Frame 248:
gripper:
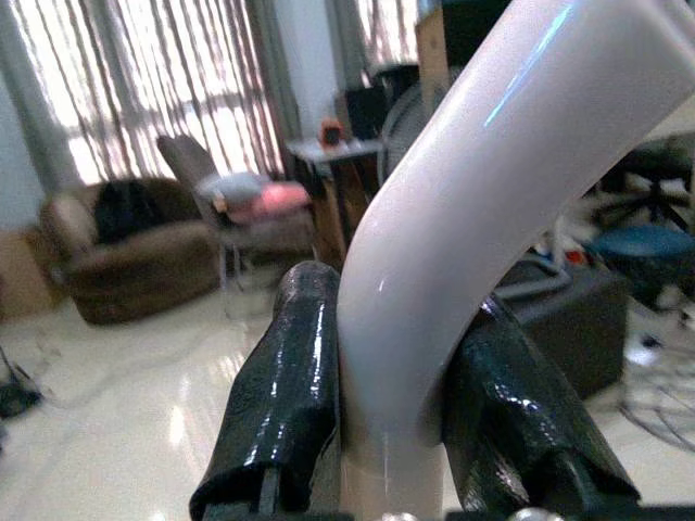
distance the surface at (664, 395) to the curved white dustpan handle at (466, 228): 1.21 m
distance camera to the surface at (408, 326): 0.07 m
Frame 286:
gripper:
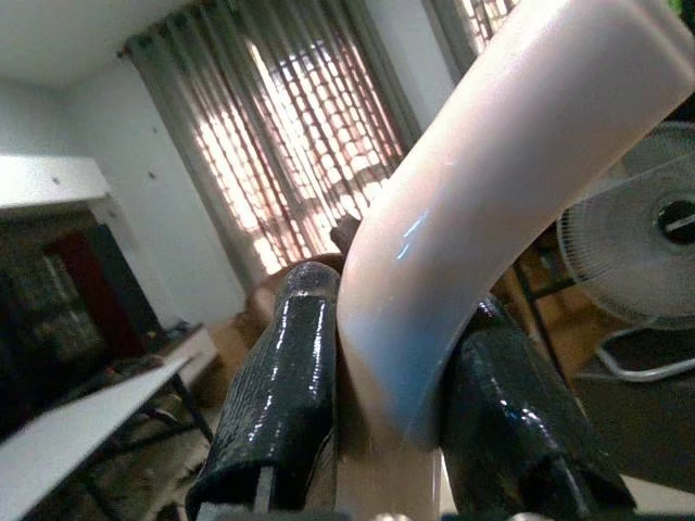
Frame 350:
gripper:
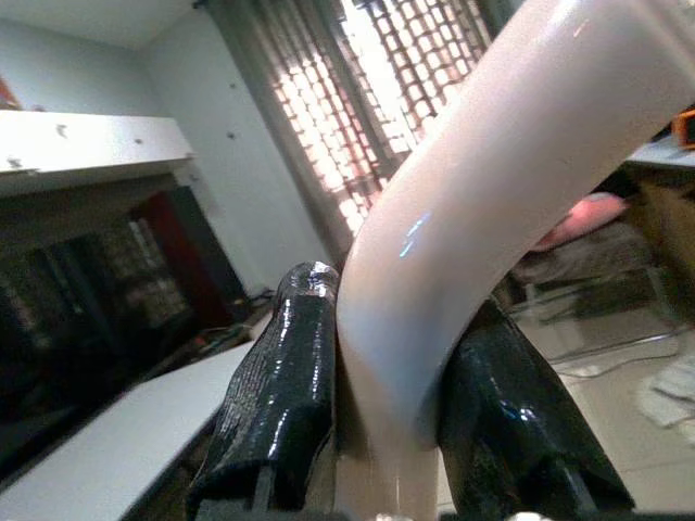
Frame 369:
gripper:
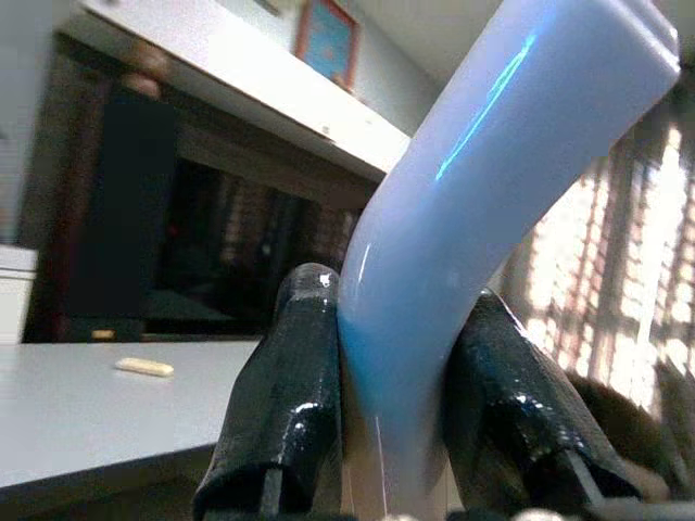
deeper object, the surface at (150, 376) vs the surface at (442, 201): the surface at (150, 376)
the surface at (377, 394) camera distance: 0.07 m
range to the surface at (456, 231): 0.06 m
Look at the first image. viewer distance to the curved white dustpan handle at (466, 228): 0.06 m
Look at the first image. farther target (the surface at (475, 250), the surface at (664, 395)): the surface at (664, 395)
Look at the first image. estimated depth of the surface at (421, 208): 0.06 m
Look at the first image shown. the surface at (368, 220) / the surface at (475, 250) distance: 0.02 m
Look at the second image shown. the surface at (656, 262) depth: 0.91 m
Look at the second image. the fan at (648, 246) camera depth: 0.91 m
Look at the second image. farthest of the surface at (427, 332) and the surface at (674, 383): the surface at (674, 383)
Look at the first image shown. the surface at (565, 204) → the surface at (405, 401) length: 0.04 m
